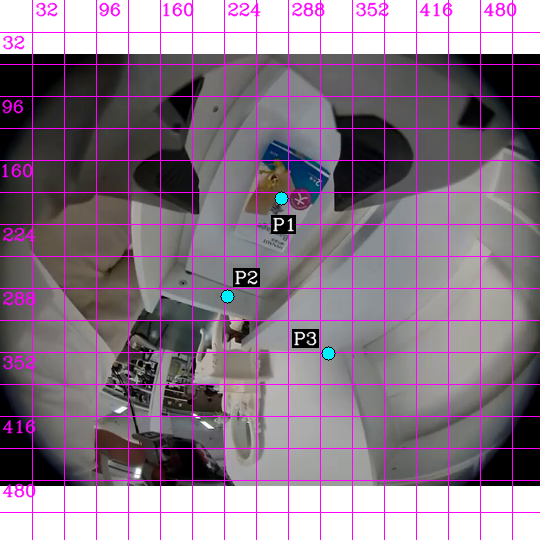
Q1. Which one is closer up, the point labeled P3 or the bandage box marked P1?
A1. bandage box marked P1

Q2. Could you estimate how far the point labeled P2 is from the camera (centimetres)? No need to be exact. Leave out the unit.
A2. 26

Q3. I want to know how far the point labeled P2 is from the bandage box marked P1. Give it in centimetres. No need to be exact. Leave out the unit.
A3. 21

